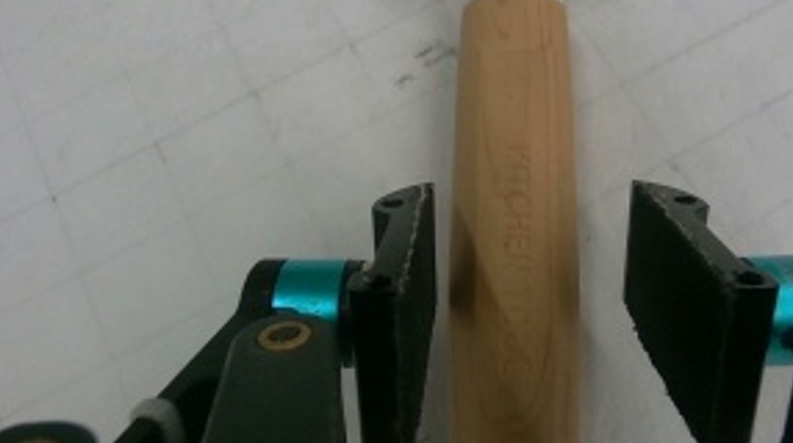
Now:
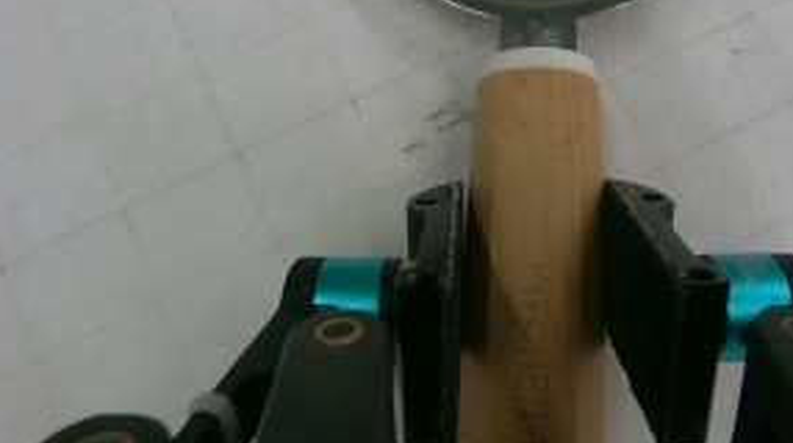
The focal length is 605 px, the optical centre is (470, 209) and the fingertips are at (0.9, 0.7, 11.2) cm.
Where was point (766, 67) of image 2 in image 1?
out of view
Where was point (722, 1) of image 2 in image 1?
out of view
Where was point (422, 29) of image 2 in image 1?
out of view
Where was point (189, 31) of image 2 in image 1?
out of view
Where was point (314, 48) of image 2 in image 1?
[318, 4]
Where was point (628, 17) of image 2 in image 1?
out of view
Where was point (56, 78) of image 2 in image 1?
[98, 40]
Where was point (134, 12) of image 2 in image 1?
out of view
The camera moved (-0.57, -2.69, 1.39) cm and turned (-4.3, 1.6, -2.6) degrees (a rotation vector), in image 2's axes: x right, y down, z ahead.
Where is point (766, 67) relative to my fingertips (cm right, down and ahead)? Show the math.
Same point in image 1: out of view, so can't triangulate
Estimated depth ≈ 11.8 cm
Right of the camera = (x - centre x) × depth / focal length = (766 - 470) × 11.8 / 605 = 5.8 cm
Down from the camera = (y - centre y) × depth / focal length = (67 - 209) × 11.8 / 605 = -2.8 cm
Offset = (right, down, depth) - fingertips = (5.8, -2.8, 11.8) - (0.9, 0.7, 11.2) = (4.9, -3.5, 0.6) cm
Between the fingers? no
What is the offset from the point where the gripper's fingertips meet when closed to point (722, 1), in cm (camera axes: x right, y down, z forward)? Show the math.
Same point in image 1: out of view, so can't triangulate
Estimated depth ≈ 12.1 cm
Right of the camera = (x - centre x) × depth / focal length = (722 - 470) × 12.1 / 605 = 5.0 cm
Down from the camera = (y - centre y) × depth / focal length = (1 - 209) × 12.1 / 605 = -4.2 cm
Offset = (right, down, depth) - fingertips = (5.0, -4.2, 12.1) - (0.9, 0.7, 11.2) = (4.1, -4.9, 0.9) cm
Between the fingers? no
